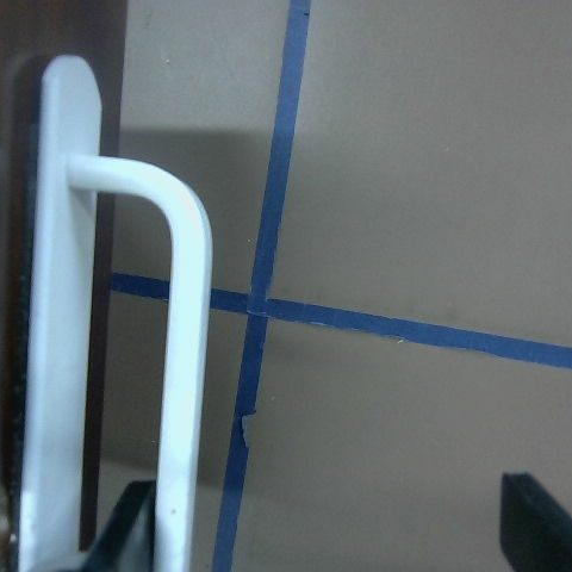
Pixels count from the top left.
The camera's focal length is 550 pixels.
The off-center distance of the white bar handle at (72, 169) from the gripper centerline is 2.4 in left.
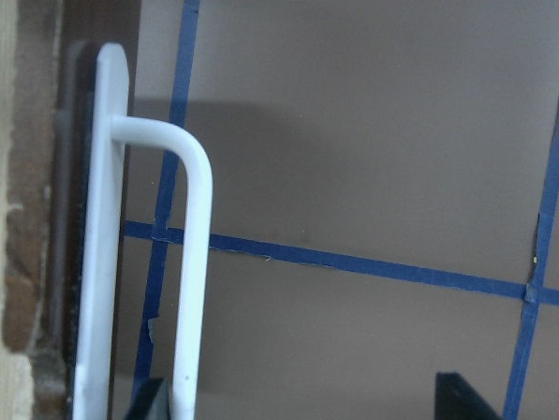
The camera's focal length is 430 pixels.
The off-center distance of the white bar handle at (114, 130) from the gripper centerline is 2.2 in left.
